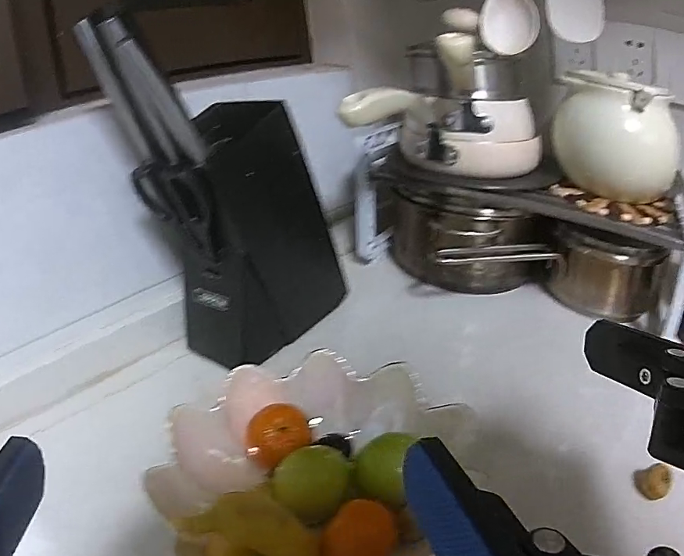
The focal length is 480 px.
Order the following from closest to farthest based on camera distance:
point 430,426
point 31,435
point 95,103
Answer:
point 430,426 → point 31,435 → point 95,103

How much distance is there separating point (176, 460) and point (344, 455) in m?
0.110

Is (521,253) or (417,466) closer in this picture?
(417,466)

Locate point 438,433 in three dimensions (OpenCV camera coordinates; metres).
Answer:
(0.066, 0.098, 0.298)

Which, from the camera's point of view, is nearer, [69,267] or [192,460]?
[192,460]

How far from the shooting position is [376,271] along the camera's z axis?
0.614m

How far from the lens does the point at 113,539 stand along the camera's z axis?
0.258 m

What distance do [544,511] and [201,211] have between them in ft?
1.104

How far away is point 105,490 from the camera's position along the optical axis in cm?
29.6

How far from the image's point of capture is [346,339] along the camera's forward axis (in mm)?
480

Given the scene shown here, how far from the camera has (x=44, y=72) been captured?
360 millimetres

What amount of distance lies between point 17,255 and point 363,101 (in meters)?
0.320

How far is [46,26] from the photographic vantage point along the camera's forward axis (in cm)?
35.0

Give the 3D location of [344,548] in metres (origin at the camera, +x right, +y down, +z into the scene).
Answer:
(0.008, 0.143, 0.229)

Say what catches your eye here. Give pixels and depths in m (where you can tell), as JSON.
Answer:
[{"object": "white kettle", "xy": [616, 143], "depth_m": 0.422}, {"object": "black knife block", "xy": [256, 241], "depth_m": 0.390}, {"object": "small tan fruit", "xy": [653, 480]}]

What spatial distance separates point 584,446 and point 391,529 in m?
0.199

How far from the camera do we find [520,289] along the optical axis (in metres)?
0.567

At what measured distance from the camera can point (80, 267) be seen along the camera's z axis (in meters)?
0.385
